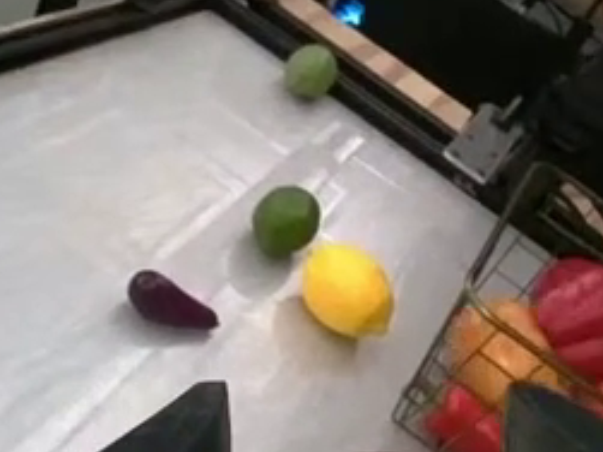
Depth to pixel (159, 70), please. 66.9 cm
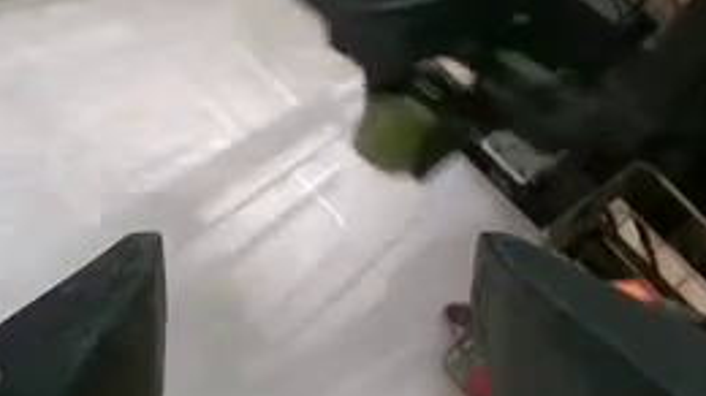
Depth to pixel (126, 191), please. 49.8 cm
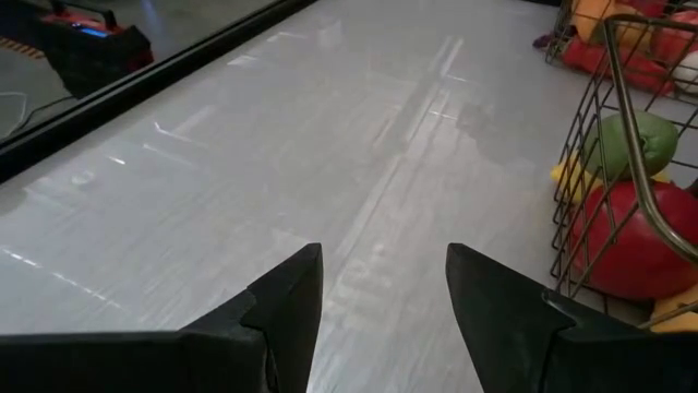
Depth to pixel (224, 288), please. 22.3 cm
